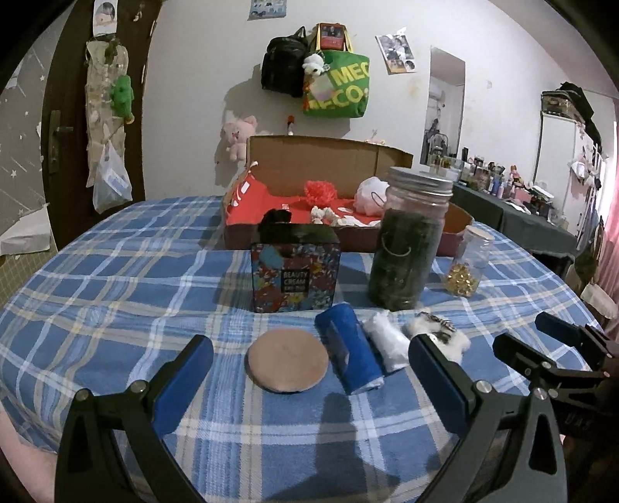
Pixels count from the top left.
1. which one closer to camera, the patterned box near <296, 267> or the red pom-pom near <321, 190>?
The patterned box
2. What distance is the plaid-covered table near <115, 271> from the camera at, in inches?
9 inches
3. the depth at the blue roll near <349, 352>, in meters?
0.15 meters
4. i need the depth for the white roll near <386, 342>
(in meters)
0.16 meters
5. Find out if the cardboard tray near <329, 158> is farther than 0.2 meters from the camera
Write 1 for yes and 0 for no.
1
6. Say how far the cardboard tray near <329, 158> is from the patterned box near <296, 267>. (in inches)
15 inches
